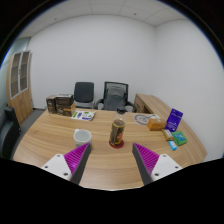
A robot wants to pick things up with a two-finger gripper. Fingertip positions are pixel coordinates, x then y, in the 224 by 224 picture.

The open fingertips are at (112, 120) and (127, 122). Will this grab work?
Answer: No

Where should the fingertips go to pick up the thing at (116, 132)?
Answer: [[113, 110], [127, 116]]

